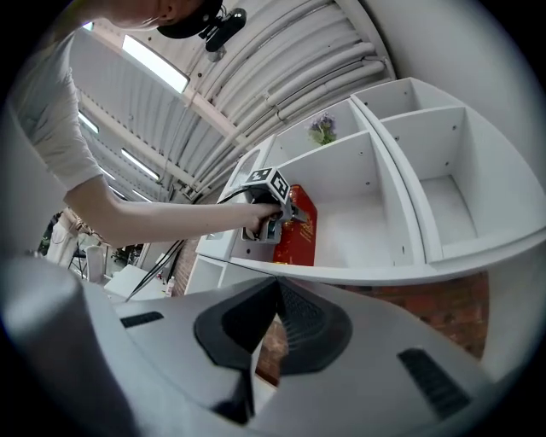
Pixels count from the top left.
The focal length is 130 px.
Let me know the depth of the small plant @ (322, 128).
Roughly 42.7cm
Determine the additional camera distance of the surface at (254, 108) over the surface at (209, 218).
Roughly 113.2cm
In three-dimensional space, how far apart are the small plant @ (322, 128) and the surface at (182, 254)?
Roughly 257.9cm
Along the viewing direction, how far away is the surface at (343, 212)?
Roughly 44.5cm
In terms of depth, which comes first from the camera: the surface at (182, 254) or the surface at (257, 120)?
The surface at (257, 120)
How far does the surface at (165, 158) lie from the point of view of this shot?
Roughly 239.7cm
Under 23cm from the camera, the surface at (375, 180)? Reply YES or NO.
NO
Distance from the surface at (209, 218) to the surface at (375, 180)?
Roughly 47.2cm
